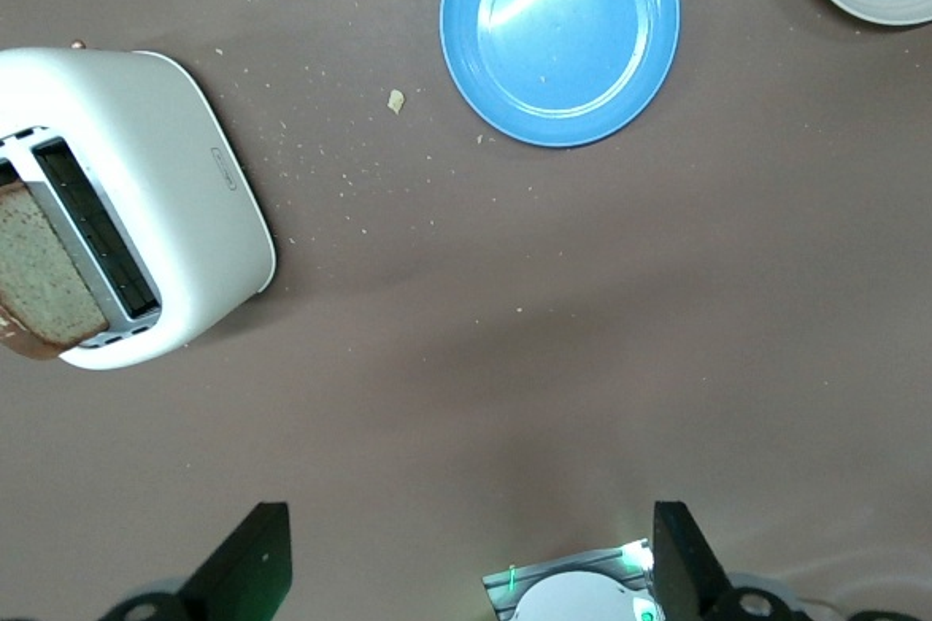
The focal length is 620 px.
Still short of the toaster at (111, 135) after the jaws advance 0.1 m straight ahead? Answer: yes
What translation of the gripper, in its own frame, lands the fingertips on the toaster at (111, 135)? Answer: Move the gripper 10.1 in left, 5.4 in up and 10.0 in forward.
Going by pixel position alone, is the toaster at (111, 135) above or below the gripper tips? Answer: The toaster at (111, 135) appears above the gripper tips in the image.
